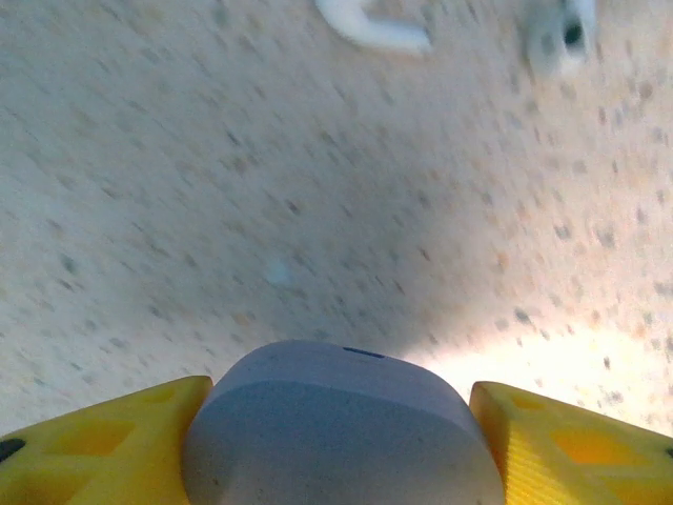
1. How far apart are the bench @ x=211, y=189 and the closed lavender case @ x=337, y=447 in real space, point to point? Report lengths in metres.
approximately 0.079 m
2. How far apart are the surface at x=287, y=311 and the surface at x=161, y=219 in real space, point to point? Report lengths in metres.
approximately 0.046 m
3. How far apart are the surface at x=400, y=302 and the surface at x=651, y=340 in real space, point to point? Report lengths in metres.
approximately 0.074 m
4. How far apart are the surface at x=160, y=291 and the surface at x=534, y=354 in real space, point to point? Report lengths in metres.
approximately 0.114 m
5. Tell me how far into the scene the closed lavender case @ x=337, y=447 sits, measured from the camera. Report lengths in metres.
approximately 0.067 m
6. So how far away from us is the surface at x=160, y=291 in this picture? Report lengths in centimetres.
approximately 12.4 cm
